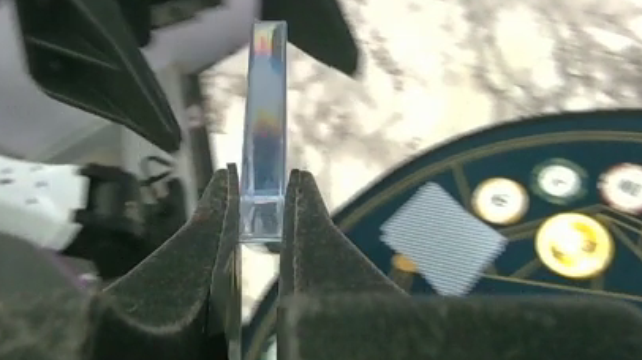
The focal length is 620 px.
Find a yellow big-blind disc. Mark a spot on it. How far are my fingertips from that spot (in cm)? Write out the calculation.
Where the fingertips would meet: pixel (273, 185), depth ≈ 14.9 cm
Yellow big-blind disc: pixel (574, 248), depth ≈ 46.9 cm
Ahead = object depth − fingertip depth = 46.9 − 14.9 = 32.0 cm
Right of the fingertips ≈ 21.7 cm
Down from the fingertips ≈ 9.1 cm
Distance = √(ahead² + right² + down²) = √(32.0² + 21.7² + 9.1²) = 39.7 cm
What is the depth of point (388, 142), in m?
0.612
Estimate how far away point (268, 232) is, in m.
0.125
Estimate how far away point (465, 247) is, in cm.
51.3
